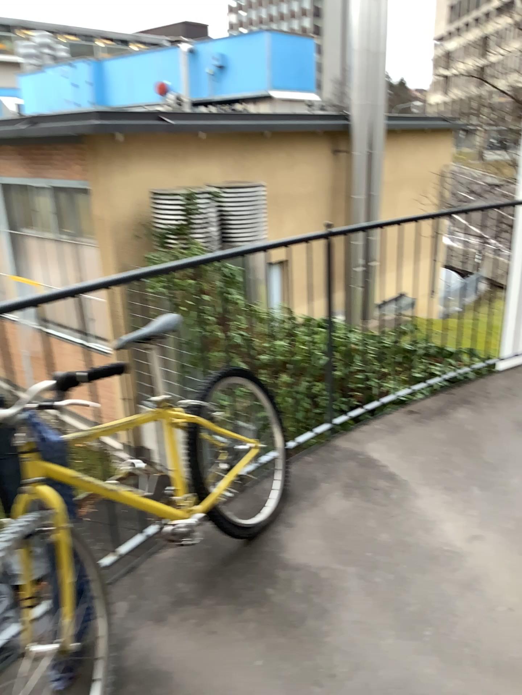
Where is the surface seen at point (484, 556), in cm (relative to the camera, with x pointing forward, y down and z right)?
(202, 76, 79)

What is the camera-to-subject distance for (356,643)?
168cm

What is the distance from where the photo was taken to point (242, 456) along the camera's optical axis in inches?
85.4

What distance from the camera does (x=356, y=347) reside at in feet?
9.63

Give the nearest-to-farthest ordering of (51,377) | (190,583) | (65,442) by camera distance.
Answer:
(51,377), (65,442), (190,583)

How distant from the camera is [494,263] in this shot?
335 cm

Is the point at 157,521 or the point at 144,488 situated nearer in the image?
the point at 157,521

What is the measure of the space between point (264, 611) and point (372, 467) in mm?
959

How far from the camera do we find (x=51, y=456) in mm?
1483

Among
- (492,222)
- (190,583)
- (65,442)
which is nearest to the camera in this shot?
(65,442)

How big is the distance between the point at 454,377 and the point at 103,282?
2175 millimetres

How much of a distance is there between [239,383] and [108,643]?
1027mm

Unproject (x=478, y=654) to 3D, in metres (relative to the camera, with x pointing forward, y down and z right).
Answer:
(1.64, 0.90, 0.62)

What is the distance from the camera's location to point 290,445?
264 cm

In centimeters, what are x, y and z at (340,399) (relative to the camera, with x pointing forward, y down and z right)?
(294, 30, 41)

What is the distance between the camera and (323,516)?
7.41 feet

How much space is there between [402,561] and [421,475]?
0.58 m

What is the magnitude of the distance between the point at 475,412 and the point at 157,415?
6.24 ft

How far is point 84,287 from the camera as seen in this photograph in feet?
5.95

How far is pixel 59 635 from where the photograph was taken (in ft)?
4.55

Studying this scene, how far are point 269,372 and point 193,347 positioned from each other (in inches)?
21.3

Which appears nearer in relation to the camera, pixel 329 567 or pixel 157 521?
pixel 157 521

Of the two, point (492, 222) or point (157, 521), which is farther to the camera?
point (492, 222)
